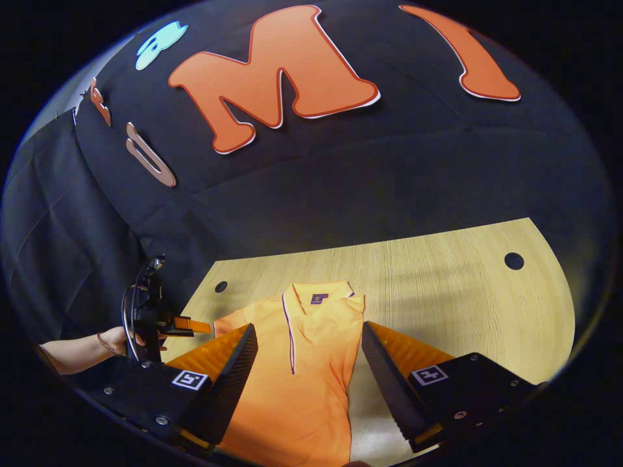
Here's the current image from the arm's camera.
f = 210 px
Prompt: From this vantage point, how far off is the shirt @ x=311, y=355?
1. 2.501 metres
2. 0.633 metres
3. 1.259 metres
4. 0.319 metres
Response: 4.

Prompt: Find the real distance, not the image one, between the shirt @ x=311, y=355 and pixel x=372, y=126.
1. 0.904 metres
2. 0.470 metres
Response: 2.

Prompt: Length of the straight line joining pixel x=410, y=247 and pixel x=213, y=296?
1. 1.094 metres
2. 0.330 metres
3. 0.601 metres
Response: 3.

Prompt: distance camera pixel x=283, y=232
1. 2.338 metres
2. 1.156 metres
3. 0.572 metres
4. 4.729 metres
Response: 3.

Prompt: How much more remote from the camera is pixel x=410, y=247 than pixel x=372, y=126?
1. 0.238 metres
2. 0.164 metres
3. 0.113 metres
Response: 2.

Prompt: Pixel x=206, y=106 further away than pixel x=217, y=154?
1. Yes
2. No
Response: 2.

